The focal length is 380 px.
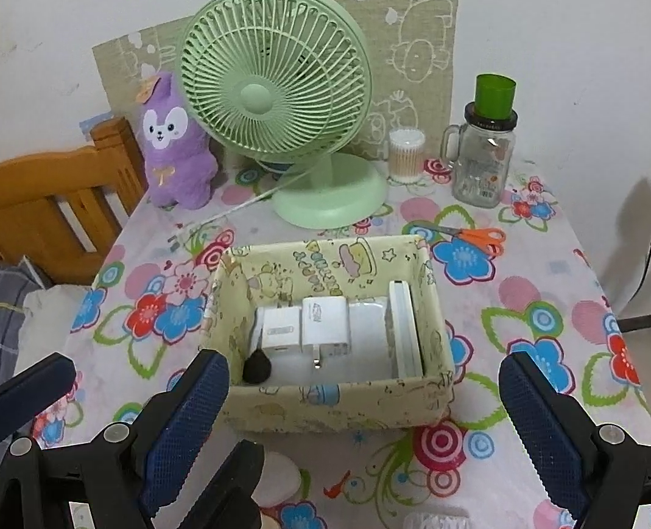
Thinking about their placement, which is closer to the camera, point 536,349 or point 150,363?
point 536,349

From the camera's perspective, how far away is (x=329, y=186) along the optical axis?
53.2 cm

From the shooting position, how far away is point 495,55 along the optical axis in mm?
465

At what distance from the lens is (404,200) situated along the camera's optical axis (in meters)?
0.530

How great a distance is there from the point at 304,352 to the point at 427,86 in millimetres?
432

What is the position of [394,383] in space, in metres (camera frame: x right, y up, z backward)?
(0.046, -0.081, -0.244)

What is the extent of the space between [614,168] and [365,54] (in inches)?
23.69

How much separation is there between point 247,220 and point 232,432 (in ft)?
1.019

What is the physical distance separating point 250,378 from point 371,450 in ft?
0.444

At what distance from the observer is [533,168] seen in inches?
21.95

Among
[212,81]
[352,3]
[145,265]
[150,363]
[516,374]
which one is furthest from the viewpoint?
[145,265]

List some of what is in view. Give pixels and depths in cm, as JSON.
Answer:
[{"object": "yellow box", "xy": [342, 406], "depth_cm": 26.1}, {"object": "worktop", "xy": [525, 300], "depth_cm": 38.6}]

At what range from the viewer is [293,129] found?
0.363m

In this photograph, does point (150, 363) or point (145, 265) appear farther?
point (145, 265)

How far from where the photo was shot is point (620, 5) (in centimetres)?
34.5

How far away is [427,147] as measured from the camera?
59.3cm

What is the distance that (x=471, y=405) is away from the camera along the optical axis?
1.038 feet

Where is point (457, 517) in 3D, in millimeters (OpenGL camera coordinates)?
(101, -208, -240)
